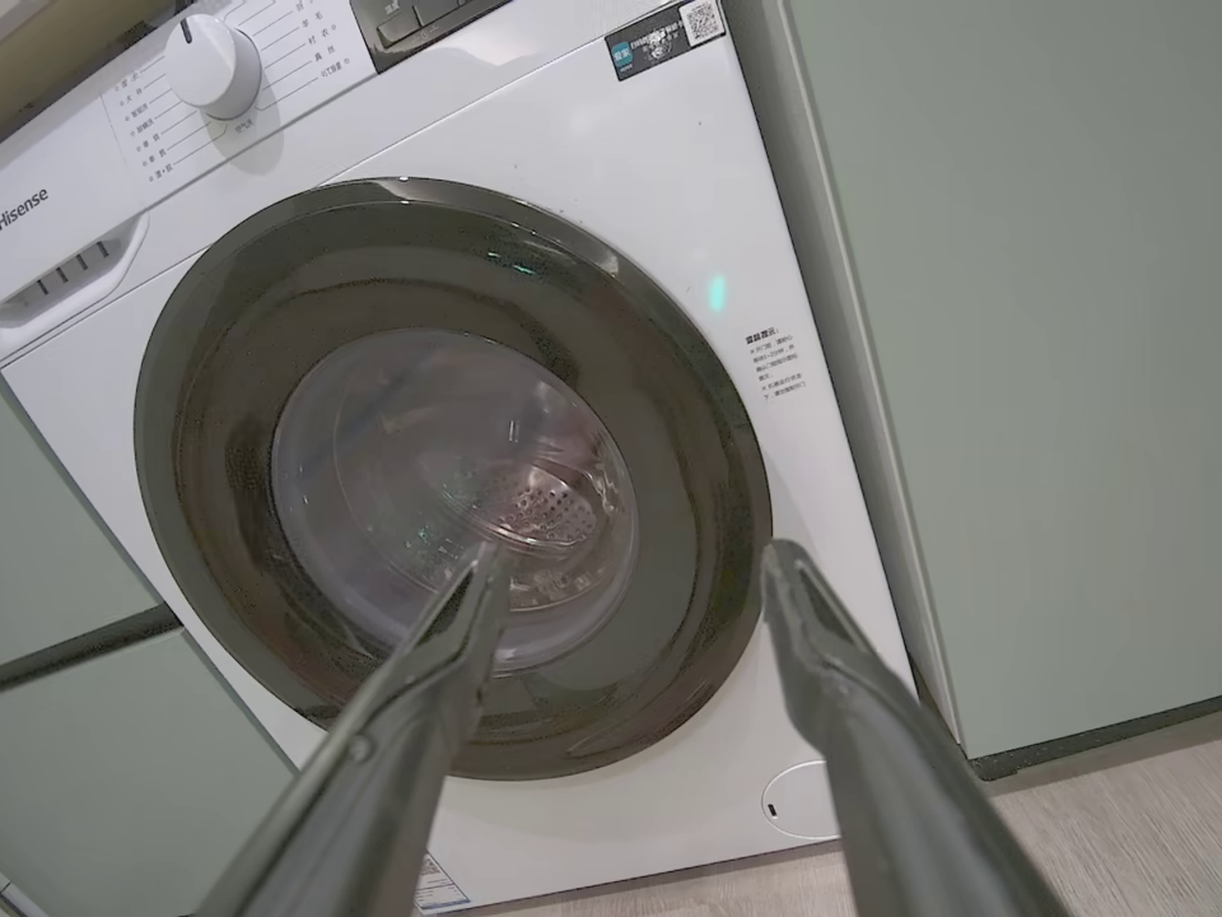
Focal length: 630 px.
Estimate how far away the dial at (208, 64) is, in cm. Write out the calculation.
Real size: about 6.4 cm
Endpoints: (167, 41), (258, 93)
Size in the image = sqrt((258 - 167)^2 + (93 - 41)^2) = 105 px
Distance from the camera = focal length * real size / size in the image = 630 * 6.4 / 105 = 38.4 cm
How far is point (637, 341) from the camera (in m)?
0.40
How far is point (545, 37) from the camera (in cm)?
37.6
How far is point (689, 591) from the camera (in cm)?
47.1
